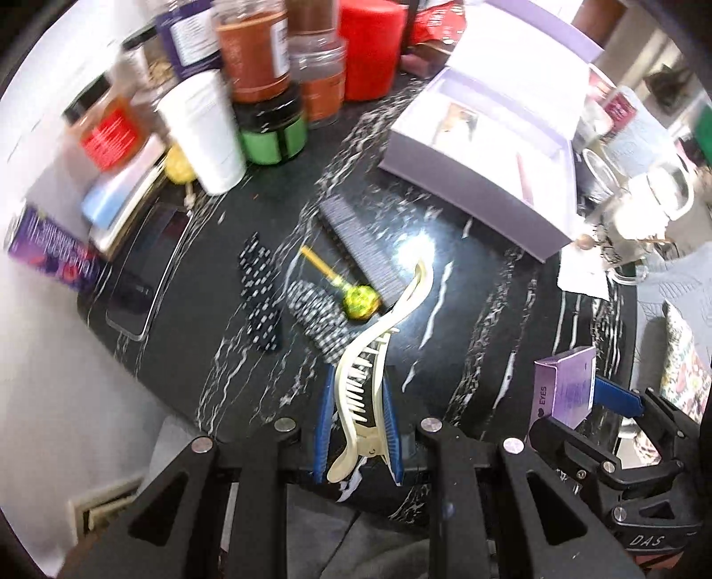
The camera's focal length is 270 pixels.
Q: How far from the camera would you say the spot at pixel (328, 249) is in cm? A rough figure will do. Answer in JSON.
A: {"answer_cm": 25}
Q: What's the range from the camera to the spot at pixel (554, 171) in cm? A rough figure will do. Answer in JSON.
A: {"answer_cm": 29}
Q: Which lies at the greater depth: the spot at pixel (279, 392) or the spot at pixel (368, 150)? Answer in JSON.
A: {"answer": "spot at pixel (368, 150)"}
Q: What distance is the spot at pixel (523, 404) from the camera at in cm? A rough figure will do. Answer in JSON.
A: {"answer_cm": 22}
Q: The spot at pixel (368, 150) to the spot at pixel (328, 249), how far in cm? A rough figure will do. Answer in JSON.
A: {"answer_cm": 14}
Q: Find the depth of the spot at pixel (263, 372). (Unit: cm) A rough figure will do. Answer in JSON.
A: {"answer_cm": 21}
Q: What's the camera depth reading for the spot at pixel (141, 190) in cm? A rough figure will do. Answer in JSON.
A: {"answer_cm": 22}
Q: Q: distance between the spot at pixel (554, 171) and the spot at pixel (523, 404) in cm? A rough figure will do. Answer in JSON.
A: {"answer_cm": 33}
